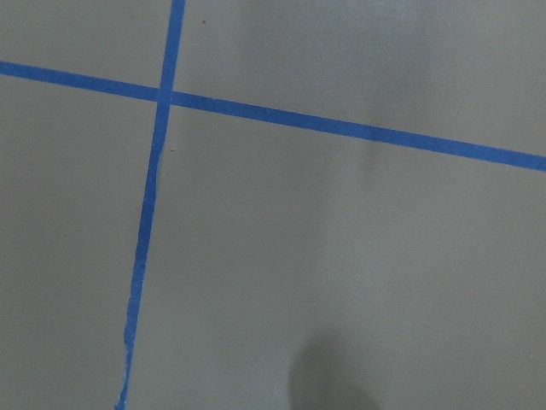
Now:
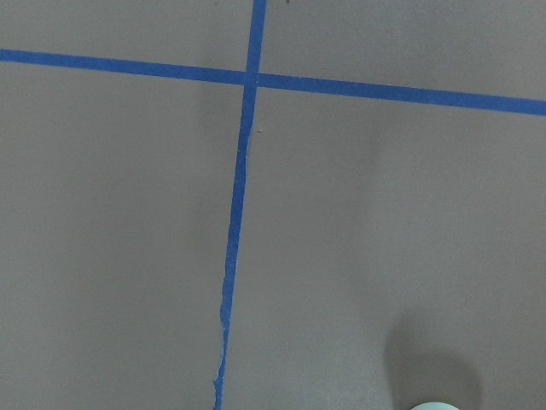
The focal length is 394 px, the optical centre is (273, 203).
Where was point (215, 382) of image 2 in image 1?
[116, 407]
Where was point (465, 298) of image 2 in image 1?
[367, 326]
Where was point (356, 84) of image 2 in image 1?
[268, 110]
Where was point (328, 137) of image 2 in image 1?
[240, 160]
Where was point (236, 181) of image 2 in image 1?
[146, 199]
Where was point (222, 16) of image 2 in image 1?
[137, 31]
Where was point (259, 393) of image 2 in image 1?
out of view
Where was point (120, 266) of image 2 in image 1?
[20, 281]
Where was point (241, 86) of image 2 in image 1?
[155, 103]
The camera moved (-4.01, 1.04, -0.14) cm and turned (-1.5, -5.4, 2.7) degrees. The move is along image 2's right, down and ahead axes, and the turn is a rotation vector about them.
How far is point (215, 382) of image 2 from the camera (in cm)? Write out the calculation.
Match in image 1: (116, 407)
Lens distortion: small
Corrected for the turn = (116, 407) rotated by (1.5, 5.4, -2.7) degrees = (168, 394)
Disparity in x = 168 − 215 = -47 px
Pixels from centre = 168 − 273 = -105 px
Depth = (focal length × move right − pixels from centre × move ahead) / disparity = (394 × (-4.01) − (-105) × (-0.14)) / (-47) = (-1579.94 − 14.7) / (-47) = -1594.64 / (-47) = 33.9 cm
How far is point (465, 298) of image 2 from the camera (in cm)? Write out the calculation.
Match in image 1: (367, 326)
Lens distortion: small
Corrected for the turn = (367, 326) rotated by (1.5, 5.4, -2.7) degrees = (412, 313)
Disparity in x = 412 − 465 = -53 px
Pixels from centre = 412 − 273 = 139 px
Depth = (focal length × move right − pixels from centre × move ahead) / disparity = (394 × (-4.01) − 139 × (-0.14)) / (-53) = (-1579.94 − (-19.46)) / (-53) = -1560.48 / (-53) = 29.4 cm
